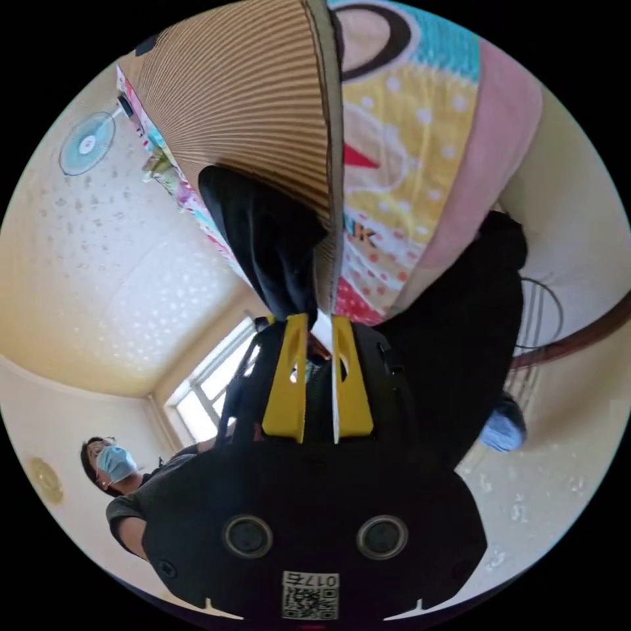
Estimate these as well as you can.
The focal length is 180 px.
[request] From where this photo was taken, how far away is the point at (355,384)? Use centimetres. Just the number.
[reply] 7.4
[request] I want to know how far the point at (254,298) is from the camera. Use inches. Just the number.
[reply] 72.1
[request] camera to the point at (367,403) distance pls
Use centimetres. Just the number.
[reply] 6.7
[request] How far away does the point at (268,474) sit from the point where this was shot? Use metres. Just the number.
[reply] 0.041
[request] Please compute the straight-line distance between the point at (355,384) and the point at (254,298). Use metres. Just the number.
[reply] 1.888
